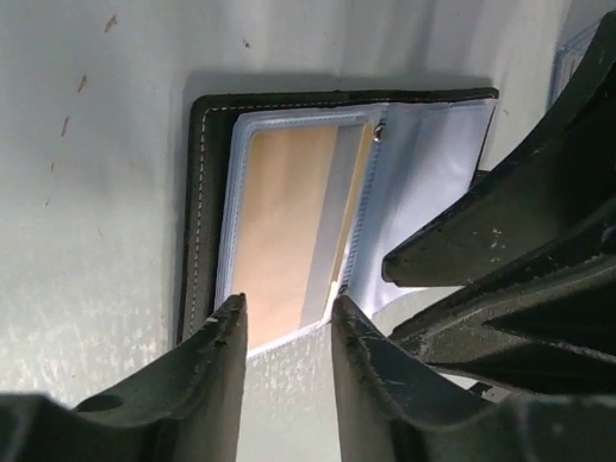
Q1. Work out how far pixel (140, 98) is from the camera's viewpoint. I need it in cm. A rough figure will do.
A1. 13cm

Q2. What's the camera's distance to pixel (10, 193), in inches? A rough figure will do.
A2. 5in

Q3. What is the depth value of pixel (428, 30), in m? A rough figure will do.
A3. 0.19m

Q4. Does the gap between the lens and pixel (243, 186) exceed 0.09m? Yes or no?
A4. Yes

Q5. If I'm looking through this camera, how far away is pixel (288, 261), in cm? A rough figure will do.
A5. 18cm

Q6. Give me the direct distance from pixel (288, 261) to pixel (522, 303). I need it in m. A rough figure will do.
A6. 0.08m

